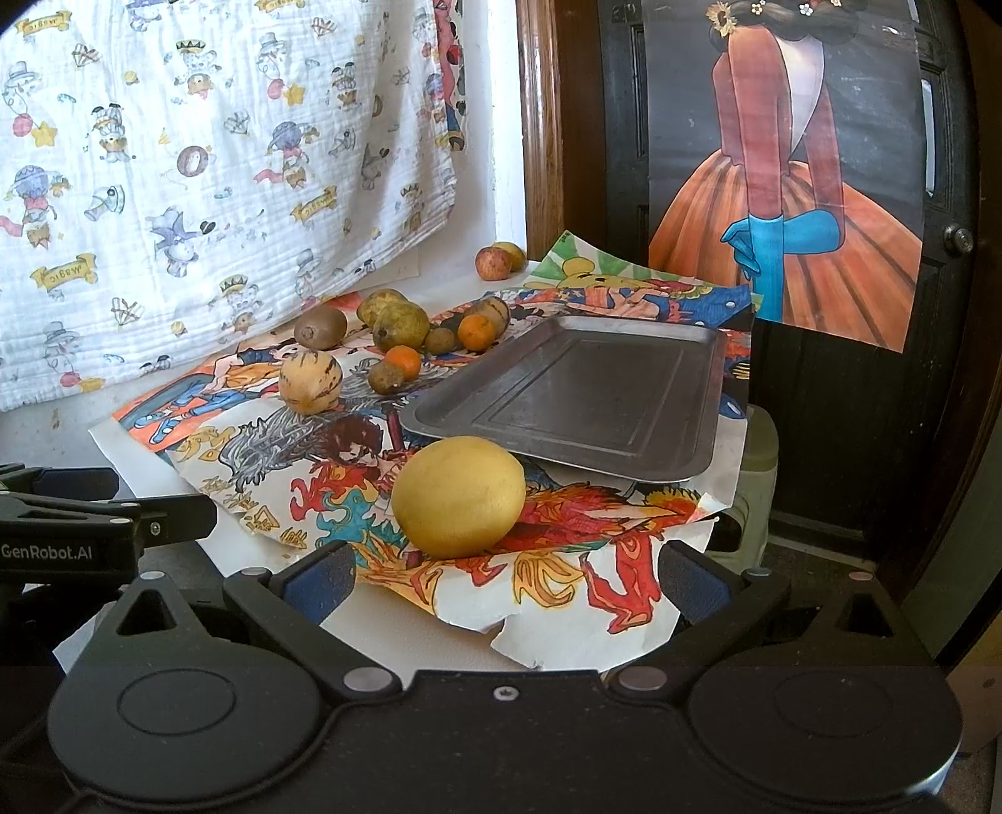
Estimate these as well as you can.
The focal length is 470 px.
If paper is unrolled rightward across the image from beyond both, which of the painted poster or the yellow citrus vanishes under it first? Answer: The yellow citrus
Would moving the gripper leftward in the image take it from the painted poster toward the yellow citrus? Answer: Yes
